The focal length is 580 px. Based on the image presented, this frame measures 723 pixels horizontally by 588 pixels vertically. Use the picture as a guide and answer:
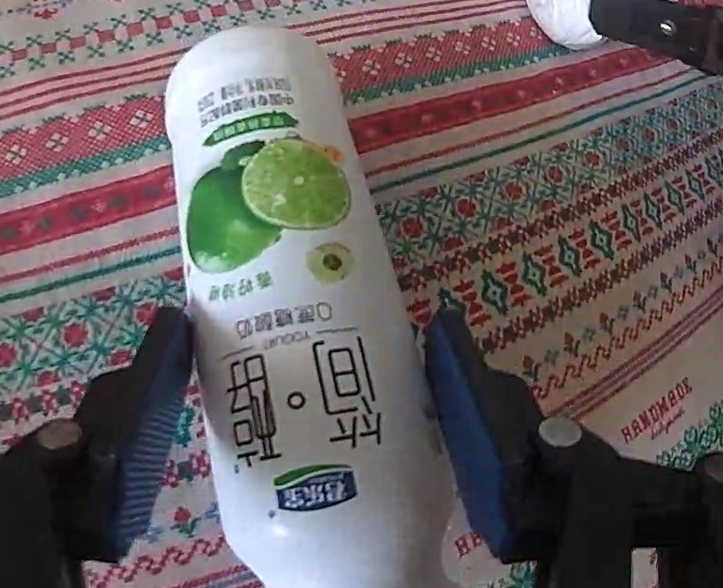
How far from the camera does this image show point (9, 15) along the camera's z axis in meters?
0.168

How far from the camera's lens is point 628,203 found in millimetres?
212

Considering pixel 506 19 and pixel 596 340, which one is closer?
pixel 596 340

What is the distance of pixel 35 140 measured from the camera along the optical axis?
15.8 cm

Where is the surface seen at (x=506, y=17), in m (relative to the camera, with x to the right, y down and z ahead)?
(0.067, -0.119, 0.230)

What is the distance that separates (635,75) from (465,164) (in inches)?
4.66

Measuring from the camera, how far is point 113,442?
7.4cm

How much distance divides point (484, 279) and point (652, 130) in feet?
0.401

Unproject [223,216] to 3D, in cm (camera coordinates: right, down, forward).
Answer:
(-2.8, -1.6, 11.7)

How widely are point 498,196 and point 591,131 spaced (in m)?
0.061

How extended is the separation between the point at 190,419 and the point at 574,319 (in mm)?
128

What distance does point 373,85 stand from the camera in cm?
19.9

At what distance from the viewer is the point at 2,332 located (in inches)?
5.48

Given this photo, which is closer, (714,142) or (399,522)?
(399,522)

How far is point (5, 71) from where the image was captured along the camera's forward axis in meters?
0.160

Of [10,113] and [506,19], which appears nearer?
[10,113]

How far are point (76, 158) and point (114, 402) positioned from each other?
0.361 ft

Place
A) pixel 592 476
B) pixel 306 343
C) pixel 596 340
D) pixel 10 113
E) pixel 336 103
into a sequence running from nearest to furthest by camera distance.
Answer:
pixel 592 476 < pixel 306 343 < pixel 336 103 < pixel 10 113 < pixel 596 340

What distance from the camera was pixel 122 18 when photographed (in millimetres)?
180

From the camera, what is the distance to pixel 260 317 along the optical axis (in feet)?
0.339

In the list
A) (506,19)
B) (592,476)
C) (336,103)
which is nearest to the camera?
(592,476)

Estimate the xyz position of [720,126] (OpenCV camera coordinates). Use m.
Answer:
(0.188, -0.076, 0.248)
